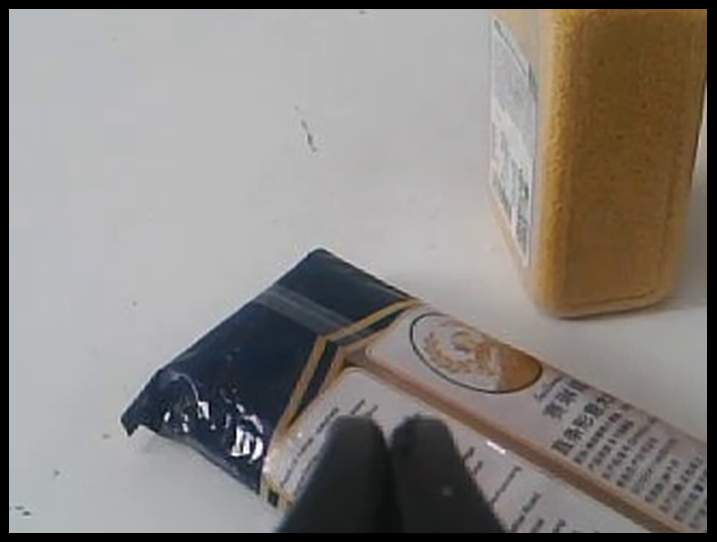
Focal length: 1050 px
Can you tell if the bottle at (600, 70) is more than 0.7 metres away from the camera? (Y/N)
N
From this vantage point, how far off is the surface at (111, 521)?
0.325 metres
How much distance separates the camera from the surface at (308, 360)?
0.329 metres
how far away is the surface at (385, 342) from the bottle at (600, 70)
0.106 metres
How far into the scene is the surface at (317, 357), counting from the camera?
0.330 metres
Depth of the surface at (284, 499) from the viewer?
0.310 metres
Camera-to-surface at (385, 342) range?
0.333 metres
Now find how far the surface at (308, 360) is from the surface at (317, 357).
0.003 metres
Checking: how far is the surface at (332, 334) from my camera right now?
0.336 metres
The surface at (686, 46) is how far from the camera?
0.305 metres
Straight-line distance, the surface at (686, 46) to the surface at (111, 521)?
0.222 metres
